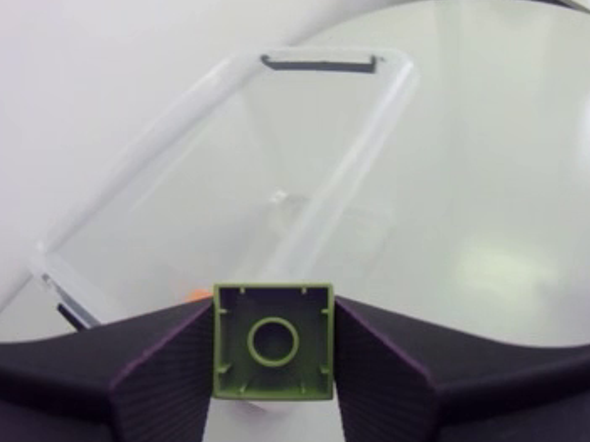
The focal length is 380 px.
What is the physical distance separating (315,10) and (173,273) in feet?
2.391

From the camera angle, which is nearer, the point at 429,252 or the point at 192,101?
the point at 192,101

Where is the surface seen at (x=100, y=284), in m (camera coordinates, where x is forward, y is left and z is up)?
(0.277, 0.157, -0.053)

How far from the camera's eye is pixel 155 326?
2.74 inches

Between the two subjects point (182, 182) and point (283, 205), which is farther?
point (283, 205)

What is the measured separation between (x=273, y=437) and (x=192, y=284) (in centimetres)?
16.7

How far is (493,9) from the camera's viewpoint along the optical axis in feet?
2.288

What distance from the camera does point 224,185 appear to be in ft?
1.236

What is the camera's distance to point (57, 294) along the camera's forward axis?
0.673 feet

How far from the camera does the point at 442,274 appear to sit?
33.5cm

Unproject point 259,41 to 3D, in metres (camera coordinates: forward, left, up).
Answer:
(0.709, 0.069, 0.364)

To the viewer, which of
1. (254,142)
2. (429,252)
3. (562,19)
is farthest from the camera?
(562,19)

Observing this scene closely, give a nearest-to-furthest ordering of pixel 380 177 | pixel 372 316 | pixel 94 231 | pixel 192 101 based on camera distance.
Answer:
pixel 372 316 → pixel 94 231 → pixel 192 101 → pixel 380 177

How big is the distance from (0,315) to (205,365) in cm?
56.7

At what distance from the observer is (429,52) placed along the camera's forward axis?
610 millimetres

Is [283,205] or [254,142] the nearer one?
[254,142]

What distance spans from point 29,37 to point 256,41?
44.3cm

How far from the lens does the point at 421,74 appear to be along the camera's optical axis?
0.567 metres

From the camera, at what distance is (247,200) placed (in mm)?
414

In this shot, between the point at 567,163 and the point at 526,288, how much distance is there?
189 millimetres

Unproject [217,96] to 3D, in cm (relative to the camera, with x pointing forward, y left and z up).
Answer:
(34.4, 7.3, 11.8)

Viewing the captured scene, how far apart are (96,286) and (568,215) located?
45.8cm

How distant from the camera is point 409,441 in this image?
5.0 centimetres
